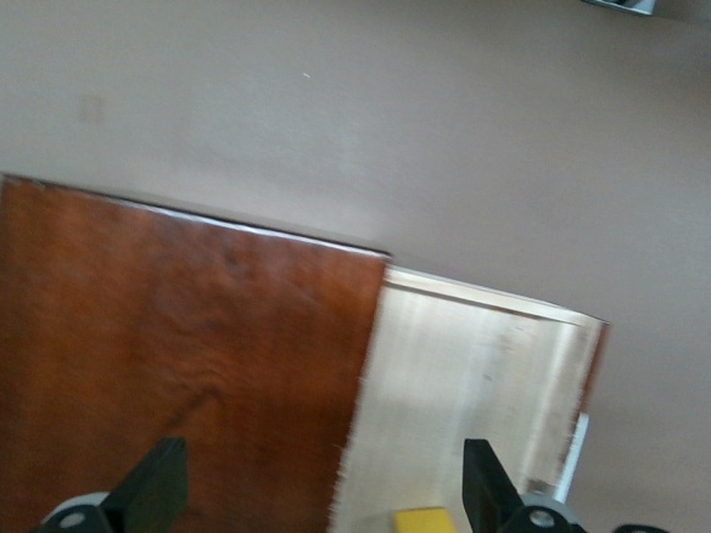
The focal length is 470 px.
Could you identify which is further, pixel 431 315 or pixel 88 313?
pixel 431 315

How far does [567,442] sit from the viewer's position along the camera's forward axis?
0.371 meters

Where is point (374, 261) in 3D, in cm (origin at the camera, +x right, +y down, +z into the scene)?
(1.3, -0.4, 31.6)

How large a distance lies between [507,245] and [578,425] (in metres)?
0.223

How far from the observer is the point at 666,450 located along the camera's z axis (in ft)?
1.853

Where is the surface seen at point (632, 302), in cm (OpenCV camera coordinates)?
(32.4, 4.2, 54.6)

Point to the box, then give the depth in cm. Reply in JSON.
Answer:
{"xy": [156, 364], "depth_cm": 31.5}

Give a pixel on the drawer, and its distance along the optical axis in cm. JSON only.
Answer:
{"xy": [474, 376], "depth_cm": 42.4}

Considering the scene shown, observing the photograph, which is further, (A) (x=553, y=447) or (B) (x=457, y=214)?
(B) (x=457, y=214)

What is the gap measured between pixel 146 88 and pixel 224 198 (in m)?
0.141

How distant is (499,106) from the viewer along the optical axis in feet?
1.702

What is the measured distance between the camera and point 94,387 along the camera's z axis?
31.4 centimetres

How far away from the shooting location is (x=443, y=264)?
1.743 ft

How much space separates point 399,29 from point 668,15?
0.983ft

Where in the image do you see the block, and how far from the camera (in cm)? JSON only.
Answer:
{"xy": [427, 532], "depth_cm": 40.5}

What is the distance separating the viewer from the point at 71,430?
316 mm

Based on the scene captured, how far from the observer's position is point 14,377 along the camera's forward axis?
31.0 centimetres

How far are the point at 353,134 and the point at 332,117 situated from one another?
2.9cm

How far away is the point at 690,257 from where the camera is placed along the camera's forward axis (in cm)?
54.5

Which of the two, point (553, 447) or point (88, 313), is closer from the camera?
point (88, 313)
